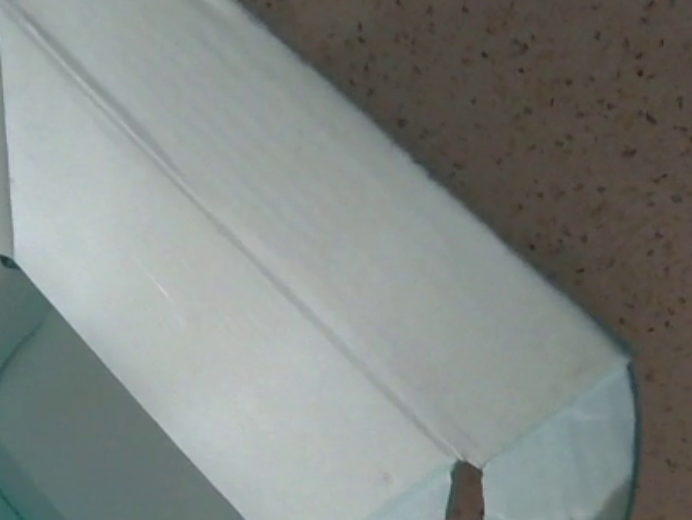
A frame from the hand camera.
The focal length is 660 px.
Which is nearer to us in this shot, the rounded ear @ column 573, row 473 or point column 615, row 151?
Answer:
The rounded ear @ column 573, row 473.
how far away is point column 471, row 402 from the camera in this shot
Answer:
0.109 meters.
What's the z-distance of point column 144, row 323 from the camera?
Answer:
0.175 meters.
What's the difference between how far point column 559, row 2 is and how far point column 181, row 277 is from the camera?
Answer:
0.066 meters.
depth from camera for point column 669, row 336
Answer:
0.204 meters.
